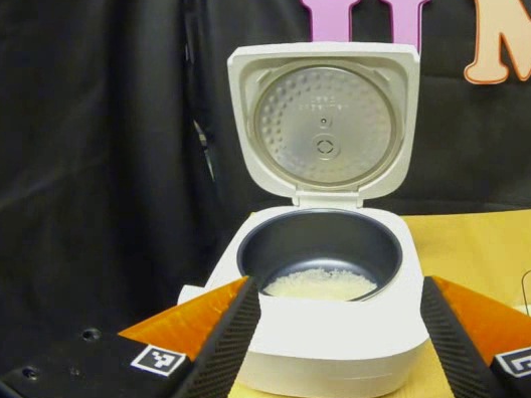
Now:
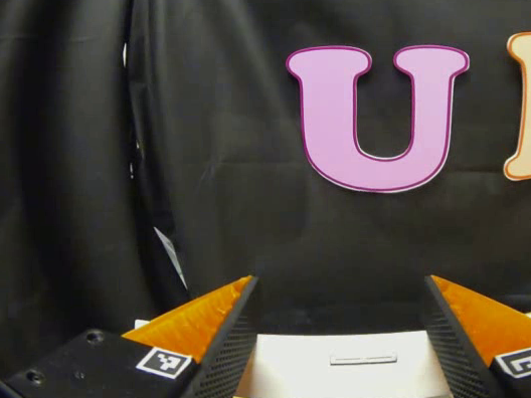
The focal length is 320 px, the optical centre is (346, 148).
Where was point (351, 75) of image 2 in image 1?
[347, 5]
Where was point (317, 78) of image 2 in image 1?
[322, 7]
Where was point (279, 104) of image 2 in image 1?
[294, 25]
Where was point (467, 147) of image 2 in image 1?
[436, 57]
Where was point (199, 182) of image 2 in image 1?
hidden
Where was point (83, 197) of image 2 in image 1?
[146, 90]
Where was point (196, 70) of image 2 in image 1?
[235, 4]
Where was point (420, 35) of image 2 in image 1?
out of view
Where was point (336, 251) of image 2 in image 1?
hidden
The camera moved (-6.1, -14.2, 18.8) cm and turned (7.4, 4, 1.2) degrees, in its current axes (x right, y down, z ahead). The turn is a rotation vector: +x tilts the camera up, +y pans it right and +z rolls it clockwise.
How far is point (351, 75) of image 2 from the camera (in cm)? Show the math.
In image 1: (347, 5)
Lens distortion: too large to triangulate
Depth ≈ 51.8 cm
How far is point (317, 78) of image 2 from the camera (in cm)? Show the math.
In image 1: (322, 7)
Lens distortion: too large to triangulate
Depth ≈ 52.5 cm
